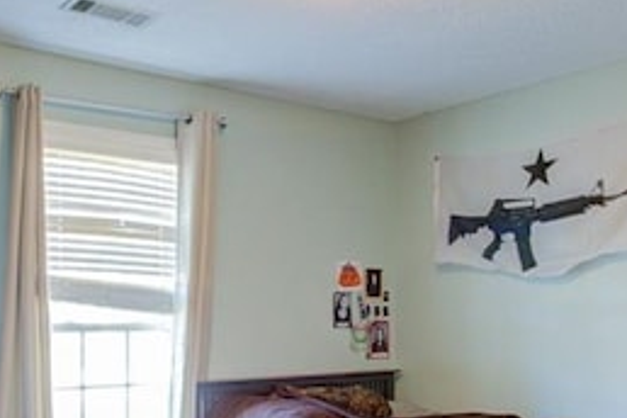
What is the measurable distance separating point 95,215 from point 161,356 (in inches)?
30.8

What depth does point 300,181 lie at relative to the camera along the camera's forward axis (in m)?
4.63

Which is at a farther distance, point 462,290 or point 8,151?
point 462,290

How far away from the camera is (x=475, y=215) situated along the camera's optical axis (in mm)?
4486

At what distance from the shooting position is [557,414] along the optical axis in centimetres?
394

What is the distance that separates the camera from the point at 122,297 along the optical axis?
3.89 m

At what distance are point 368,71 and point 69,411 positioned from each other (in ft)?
7.34

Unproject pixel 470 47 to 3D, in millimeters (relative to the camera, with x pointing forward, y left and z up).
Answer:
(3707, -710, 714)

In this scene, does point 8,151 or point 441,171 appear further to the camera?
point 441,171

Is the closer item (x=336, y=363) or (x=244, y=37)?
(x=244, y=37)

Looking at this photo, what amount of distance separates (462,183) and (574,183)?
2.43 feet

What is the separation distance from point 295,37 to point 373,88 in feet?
2.94

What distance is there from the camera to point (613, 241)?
149 inches

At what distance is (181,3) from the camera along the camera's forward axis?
3.21 meters

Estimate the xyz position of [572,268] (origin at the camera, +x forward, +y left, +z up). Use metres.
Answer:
(3.95, -1.30, -0.31)

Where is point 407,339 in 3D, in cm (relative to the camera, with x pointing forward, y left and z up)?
(486, -59, -82)

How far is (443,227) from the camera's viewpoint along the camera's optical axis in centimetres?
465

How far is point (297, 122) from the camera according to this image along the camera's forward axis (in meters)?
4.67

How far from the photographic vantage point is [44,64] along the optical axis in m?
3.81

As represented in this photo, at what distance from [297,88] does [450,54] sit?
92 cm

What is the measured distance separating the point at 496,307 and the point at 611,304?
70 centimetres
